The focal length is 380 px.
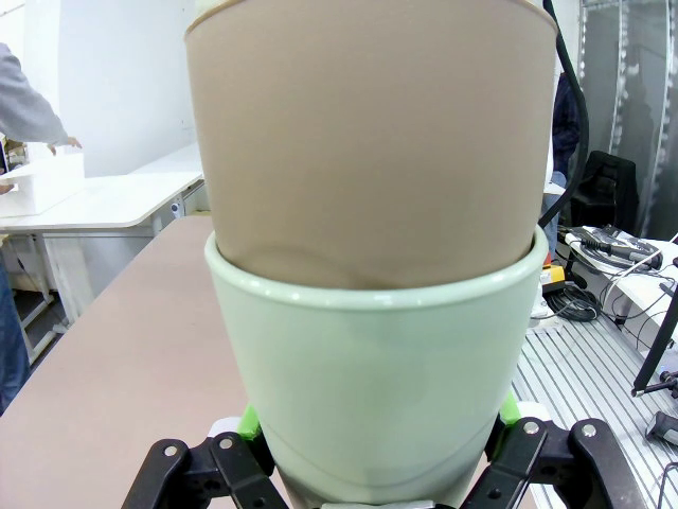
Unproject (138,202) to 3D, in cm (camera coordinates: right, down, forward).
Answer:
(-66.6, -22.9, 108.1)

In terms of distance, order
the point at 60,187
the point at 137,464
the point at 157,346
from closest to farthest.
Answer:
the point at 137,464 → the point at 157,346 → the point at 60,187

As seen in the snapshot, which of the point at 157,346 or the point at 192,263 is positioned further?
the point at 192,263

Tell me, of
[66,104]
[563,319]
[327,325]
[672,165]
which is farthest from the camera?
[672,165]

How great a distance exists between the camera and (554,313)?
824 mm

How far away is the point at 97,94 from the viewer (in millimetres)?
1654

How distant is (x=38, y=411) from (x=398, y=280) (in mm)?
495

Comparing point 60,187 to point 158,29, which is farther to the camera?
point 158,29

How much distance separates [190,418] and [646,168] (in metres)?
3.278

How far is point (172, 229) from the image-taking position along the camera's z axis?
2.840ft

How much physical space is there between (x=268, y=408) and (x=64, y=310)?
272.6cm

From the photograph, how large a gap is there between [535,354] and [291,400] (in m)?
0.752

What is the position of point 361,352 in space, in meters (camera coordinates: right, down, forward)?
(0.002, 0.014, 0.065)

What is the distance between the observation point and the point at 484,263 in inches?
2.60

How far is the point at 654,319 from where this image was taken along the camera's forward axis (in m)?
0.633

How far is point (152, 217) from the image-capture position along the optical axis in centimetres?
103.7

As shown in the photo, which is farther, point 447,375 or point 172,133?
point 172,133

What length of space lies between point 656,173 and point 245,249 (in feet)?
10.638

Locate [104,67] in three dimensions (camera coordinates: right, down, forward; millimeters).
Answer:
(-1389, -1178, 1650)

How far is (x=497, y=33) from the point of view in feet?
0.157

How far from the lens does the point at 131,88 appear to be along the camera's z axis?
2021mm

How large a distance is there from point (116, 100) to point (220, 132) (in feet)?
8.131

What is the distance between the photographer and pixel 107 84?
1.727m
